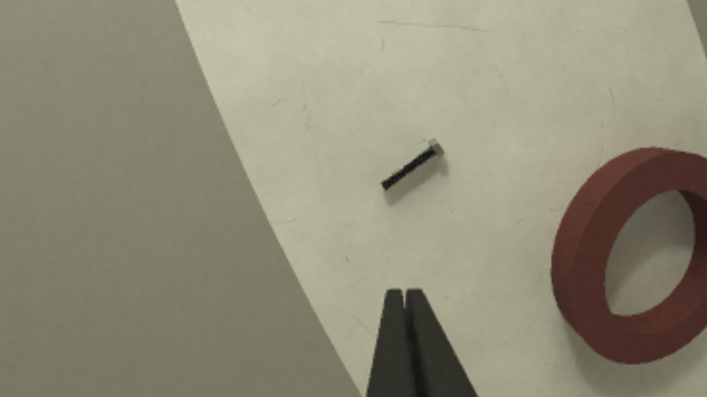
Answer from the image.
Taken left-right from the claw, the roll of tape at x=598, y=231 is located 0.094 m to the right.
In the wrist camera image, the vertical offset of the bolt at x=414, y=163 from the gripper's pointing line is 0.005 m up.
Seen from the wrist camera, the bolt at x=414, y=163 is offset from the fingertips by 0.011 m to the right.
Only counting the approach direction, the bolt at x=414, y=163 is forward of the fingertip plane by 0.090 m.
Horizontally, the spot at pixel x=673, y=186 is offset from the gripper to the right.
In the gripper's forward direction, the gap from the tips to the roll of tape at x=598, y=231 measures 0.066 m.
